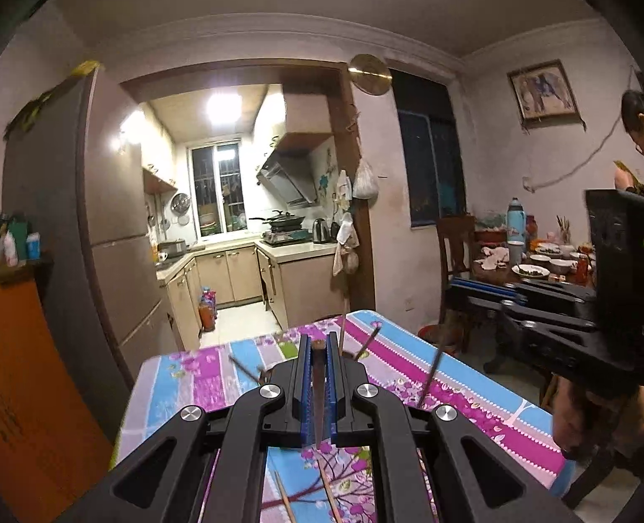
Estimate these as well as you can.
Between the surface at (370,358) and the surface at (434,273), the nearer to the camera turns out to be the surface at (370,358).
The front-to-back separation from the surface at (116,371) back to the surface at (211,98) is 4 feet.
The real-world distance between the surface at (268,233) and the surface at (298,156) is approximately 3 feet.
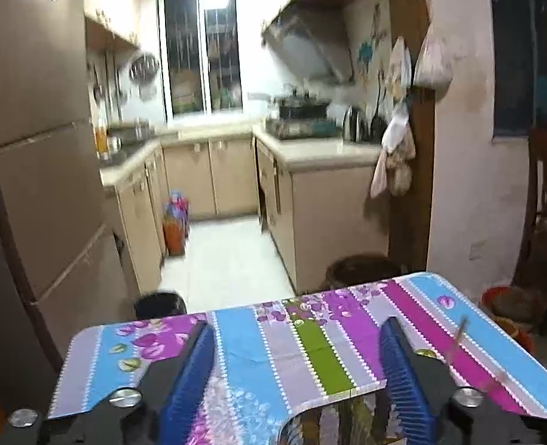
Between the surface at (464,317) and the surface at (137,70), the nearer to the camera turns out to be the surface at (464,317).
The front-to-back separation from the surface at (86,348) back to the surface at (336,158) is 4 feet.
The real-world distance between the surface at (86,348) and the surface at (119,60) is approximately 10 feet.
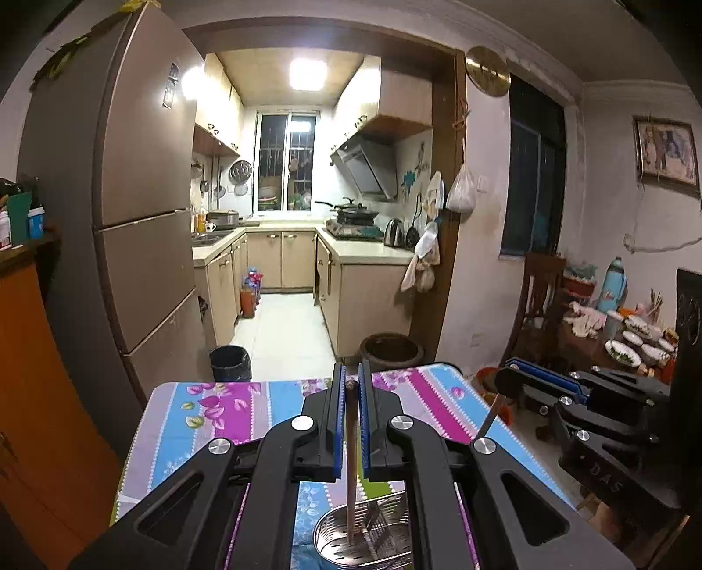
Between the surface at (372,206) and the surface at (269,213), the nearer to the camera turns out to be the surface at (372,206).
The front-to-back separation from the surface at (252,387) back to the surface at (564,263) is 3 feet.
The real-world distance between the surface at (372,206) and the surface at (340,149) is approximately 2 feet.
